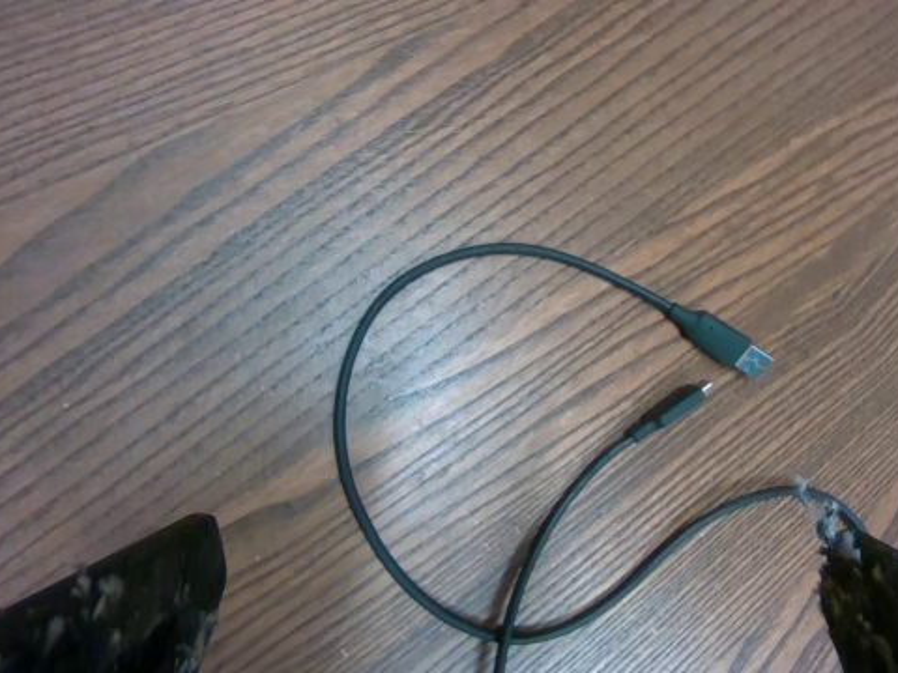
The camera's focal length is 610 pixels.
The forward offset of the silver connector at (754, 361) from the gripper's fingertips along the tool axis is 16 cm.
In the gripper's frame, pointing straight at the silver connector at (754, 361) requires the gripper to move down.
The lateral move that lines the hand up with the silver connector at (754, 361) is 9 cm right.
